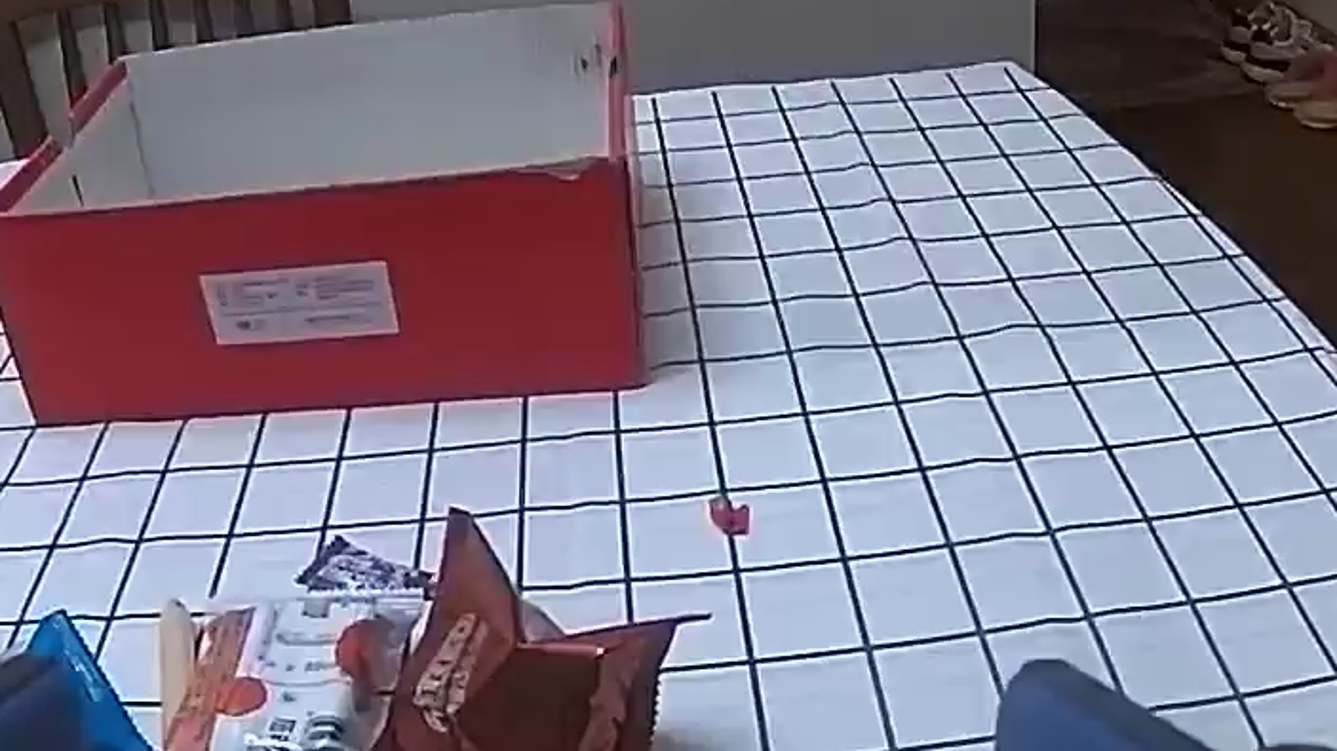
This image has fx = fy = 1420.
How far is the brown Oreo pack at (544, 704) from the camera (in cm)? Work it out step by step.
True size ≈ 7.3 cm
Endpoints: (403, 661), (651, 737)
Apparent size = √((651 − 403)² + (737 − 661)²) = 259 px
Distance from the camera = focal length × true size / apparent size = 1420 × 7.3 / 259 = 40.0 cm
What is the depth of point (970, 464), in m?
0.514
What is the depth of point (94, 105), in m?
0.687
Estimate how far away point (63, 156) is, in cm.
64.6
